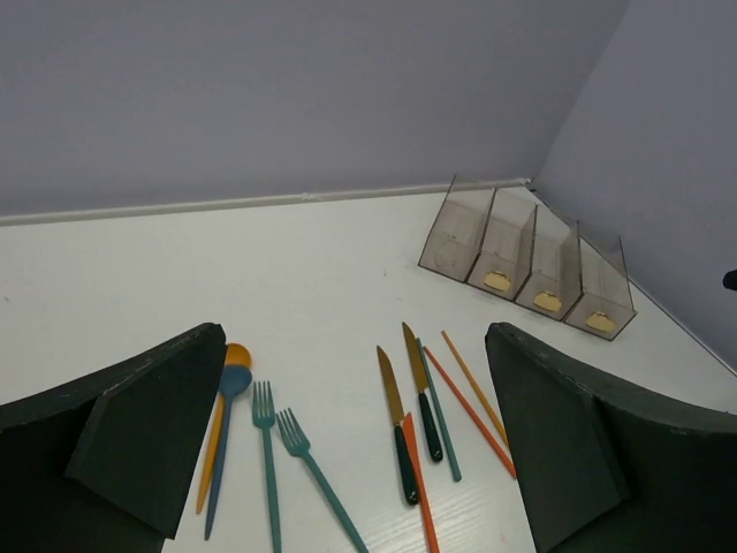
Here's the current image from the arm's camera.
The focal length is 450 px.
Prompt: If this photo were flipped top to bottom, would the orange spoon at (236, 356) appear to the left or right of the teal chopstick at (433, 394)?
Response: left

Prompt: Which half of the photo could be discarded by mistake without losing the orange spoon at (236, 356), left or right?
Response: right

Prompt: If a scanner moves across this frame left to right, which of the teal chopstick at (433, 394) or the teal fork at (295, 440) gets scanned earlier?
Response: the teal fork

